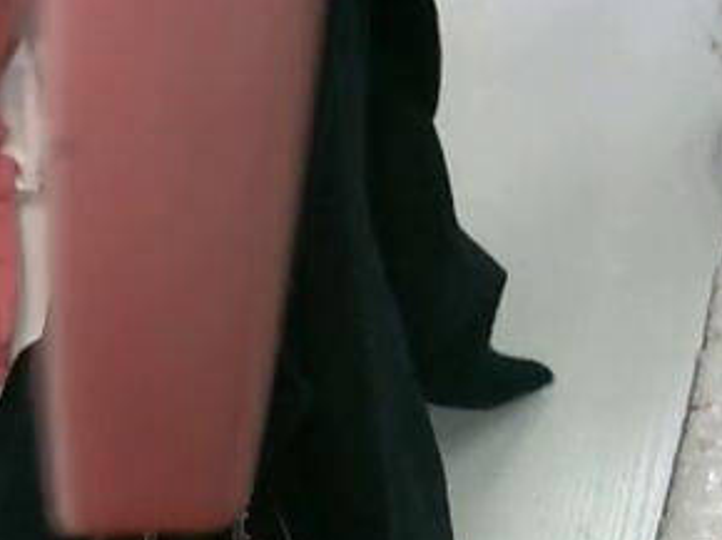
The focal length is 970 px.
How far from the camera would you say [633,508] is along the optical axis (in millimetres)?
471

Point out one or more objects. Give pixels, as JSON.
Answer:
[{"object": "blurred hanger", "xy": [187, 150]}]

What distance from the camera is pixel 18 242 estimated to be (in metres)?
0.53

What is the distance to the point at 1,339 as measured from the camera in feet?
1.62

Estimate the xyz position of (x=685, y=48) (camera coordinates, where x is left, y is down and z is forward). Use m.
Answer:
(-0.189, -0.128, 0.613)

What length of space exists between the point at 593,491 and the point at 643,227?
155 mm

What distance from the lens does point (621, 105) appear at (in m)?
0.59

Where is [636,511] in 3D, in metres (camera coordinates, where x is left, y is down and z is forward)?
(-0.131, 0.116, 0.470)

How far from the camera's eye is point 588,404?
1.634 feet

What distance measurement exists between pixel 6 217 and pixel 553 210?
30.2 centimetres

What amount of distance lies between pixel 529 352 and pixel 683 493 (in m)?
0.10

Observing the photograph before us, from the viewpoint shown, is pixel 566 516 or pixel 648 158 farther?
pixel 648 158

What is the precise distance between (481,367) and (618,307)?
10.5 cm

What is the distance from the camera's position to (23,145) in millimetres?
545

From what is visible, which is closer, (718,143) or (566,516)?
(566,516)

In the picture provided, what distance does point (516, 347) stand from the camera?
1.686 ft

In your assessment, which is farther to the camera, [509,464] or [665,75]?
[665,75]

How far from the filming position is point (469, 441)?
1.596 ft
